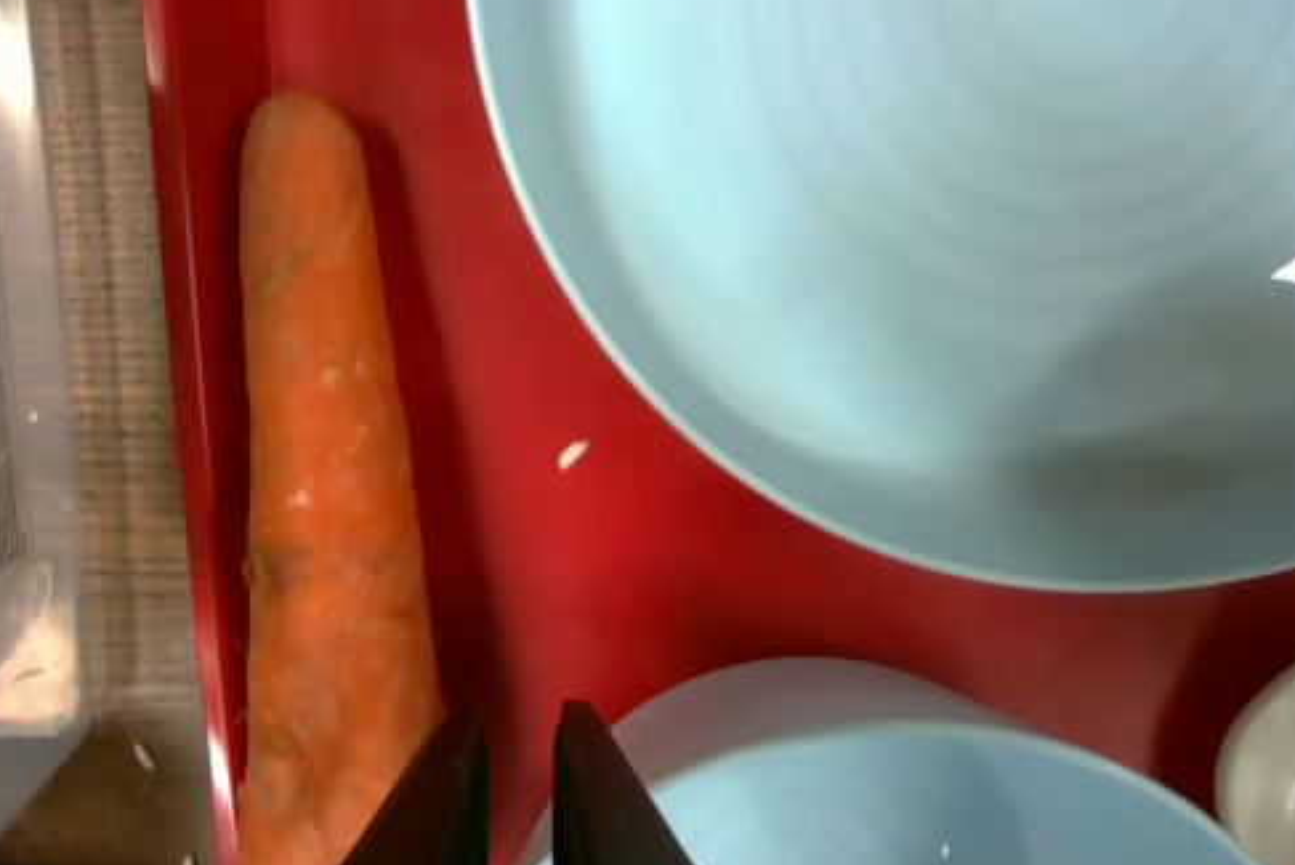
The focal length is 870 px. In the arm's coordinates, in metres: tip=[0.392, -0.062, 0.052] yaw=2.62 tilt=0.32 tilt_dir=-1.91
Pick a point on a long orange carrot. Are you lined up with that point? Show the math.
Long orange carrot: pixel (347, 711)
Spot straight below the gripper: (541, 583)
Offset right in the picture ≈ -0.027 m
Offset up in the picture ≈ -0.010 m
Picture right, in the arm's axes = (cos(yaw), sin(yaw)) = (cos(2.62), sin(2.62)) = (-0.867, 0.498)
Picture up, in the arm's axes = (-sin(yaw), cos(yaw)) = (-0.498, -0.867)
Move = offset right · picture right + offset up · picture up = -0.027 · (-0.867, 0.498) + (-0.010) · (-0.498, -0.867) = (0.028, -0.005) m
Goal = tip + move = (0.392, -0.062) + (0.028, -0.005) = (0.420, -0.067) m
Length of the move = √(0.028² + (-0.005)²) = 0.028 m
Lined up (within 0.02 m)? 0.028 ≥ 0.02, so no
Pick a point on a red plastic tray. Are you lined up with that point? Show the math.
Red plastic tray: pixel (623, 578)
Spot straight below the gripper: (541, 583)
Offset right in the picture ≈ 0.014 m
Offset up in the picture ≈ 0.001 m
Picture right, in the arm's axes = (cos(yaw), sin(yaw)) = (cos(2.62), sin(2.62)) = (-0.867, 0.498)
Picture up, in the arm's axes = (-sin(yaw), cos(yaw)) = (-0.498, -0.867)
Move = offset right · picture right + offset up · picture up = 0.014 · (-0.867, 0.498) + 0.001 · (-0.498, -0.867) = (-0.013, 0.006) m
Goal = tip + move = (0.392, -0.062) + (-0.013, 0.006) = (0.379, -0.056) m
Length of the move = √((-0.013)² + 0.006²) = 0.014 m
Lined up (within 0.02 m)? 0.014 < 0.02, so yes
